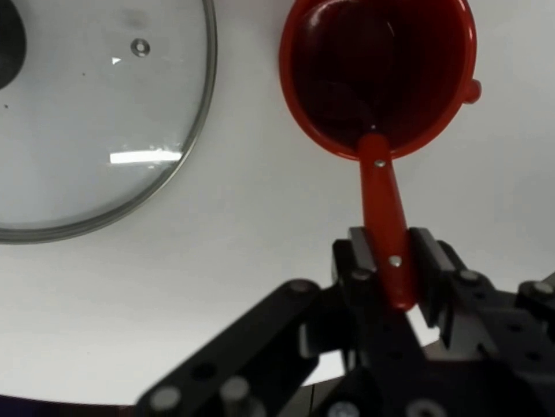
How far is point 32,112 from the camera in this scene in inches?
10.41

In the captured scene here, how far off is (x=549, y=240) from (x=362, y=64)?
8.10 inches

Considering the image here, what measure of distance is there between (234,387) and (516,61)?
0.287 meters

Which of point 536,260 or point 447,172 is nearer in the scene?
point 447,172

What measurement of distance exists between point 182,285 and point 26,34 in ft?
0.586

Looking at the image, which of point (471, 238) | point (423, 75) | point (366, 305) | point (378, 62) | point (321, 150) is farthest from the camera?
point (471, 238)

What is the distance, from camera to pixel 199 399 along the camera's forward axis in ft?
0.270

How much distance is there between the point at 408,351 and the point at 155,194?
0.221 m

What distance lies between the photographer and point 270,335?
100mm

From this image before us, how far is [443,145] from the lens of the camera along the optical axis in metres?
0.288

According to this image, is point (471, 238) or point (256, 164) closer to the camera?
point (256, 164)

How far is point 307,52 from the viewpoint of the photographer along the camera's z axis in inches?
9.76

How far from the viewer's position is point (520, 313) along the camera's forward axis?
100 mm

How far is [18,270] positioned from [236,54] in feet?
0.660

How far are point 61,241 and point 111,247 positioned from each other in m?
0.031

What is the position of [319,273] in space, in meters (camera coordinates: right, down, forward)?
(0.031, 0.048, 0.312)

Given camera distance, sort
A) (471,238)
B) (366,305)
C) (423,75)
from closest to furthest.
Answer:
(366,305) < (423,75) < (471,238)

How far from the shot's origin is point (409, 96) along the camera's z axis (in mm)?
223

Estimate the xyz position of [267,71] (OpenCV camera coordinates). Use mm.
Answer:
(-6, -86, 267)

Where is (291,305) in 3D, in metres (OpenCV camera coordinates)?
(0.004, 0.025, 0.111)

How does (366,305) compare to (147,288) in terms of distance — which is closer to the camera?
(366,305)

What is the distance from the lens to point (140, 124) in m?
0.270

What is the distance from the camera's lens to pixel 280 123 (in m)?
0.277
